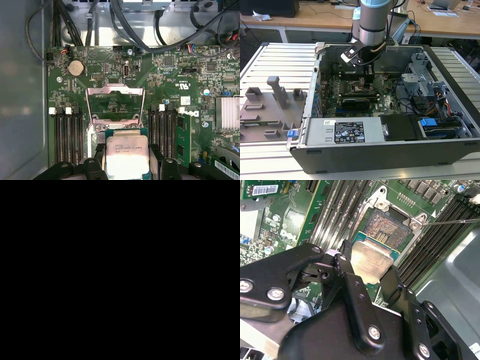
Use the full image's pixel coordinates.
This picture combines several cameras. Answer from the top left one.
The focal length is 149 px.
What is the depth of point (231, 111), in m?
0.188
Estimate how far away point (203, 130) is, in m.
0.199
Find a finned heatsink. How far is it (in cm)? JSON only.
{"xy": [227, 112], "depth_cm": 18.8}
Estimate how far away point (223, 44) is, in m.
0.191
